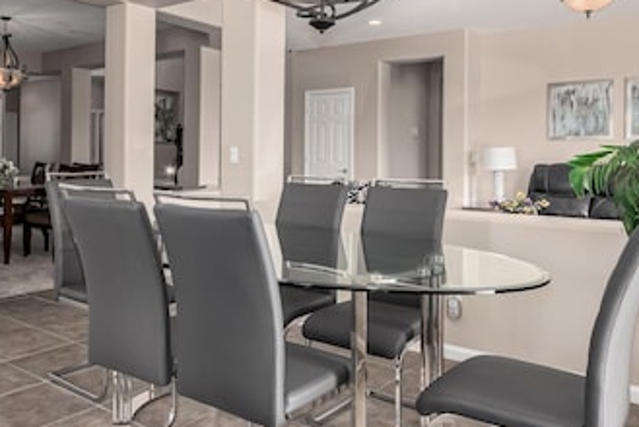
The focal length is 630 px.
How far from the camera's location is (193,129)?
6.73 meters

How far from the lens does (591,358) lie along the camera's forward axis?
158 centimetres

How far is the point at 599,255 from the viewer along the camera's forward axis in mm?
2985

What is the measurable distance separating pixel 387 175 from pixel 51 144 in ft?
19.3

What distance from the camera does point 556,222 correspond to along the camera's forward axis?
10.1 ft

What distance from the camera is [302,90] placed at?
8954mm

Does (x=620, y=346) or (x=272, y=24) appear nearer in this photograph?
(x=620, y=346)

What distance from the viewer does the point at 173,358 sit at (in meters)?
2.04

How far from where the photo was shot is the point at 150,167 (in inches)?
204

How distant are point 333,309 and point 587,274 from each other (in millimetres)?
1222

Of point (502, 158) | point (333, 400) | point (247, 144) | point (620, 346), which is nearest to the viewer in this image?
point (620, 346)

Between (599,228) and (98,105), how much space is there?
9.75 meters

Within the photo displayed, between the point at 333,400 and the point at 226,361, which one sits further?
the point at 333,400

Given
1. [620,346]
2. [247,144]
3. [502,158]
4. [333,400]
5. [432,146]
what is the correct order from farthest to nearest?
[432,146], [502,158], [247,144], [333,400], [620,346]

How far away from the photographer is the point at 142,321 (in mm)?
2052

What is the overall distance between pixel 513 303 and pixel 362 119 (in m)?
5.45

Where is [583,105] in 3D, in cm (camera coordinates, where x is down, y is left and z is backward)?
(-126, -302, -736)

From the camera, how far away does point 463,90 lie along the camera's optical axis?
754 centimetres

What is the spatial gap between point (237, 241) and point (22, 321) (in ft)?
9.72

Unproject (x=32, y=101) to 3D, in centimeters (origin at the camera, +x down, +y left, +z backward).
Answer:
(-194, 500, -1042)

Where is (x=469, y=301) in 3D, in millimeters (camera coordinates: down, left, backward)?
(449, -769, -3386)

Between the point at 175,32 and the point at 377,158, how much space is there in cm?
313

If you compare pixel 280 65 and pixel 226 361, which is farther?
pixel 280 65
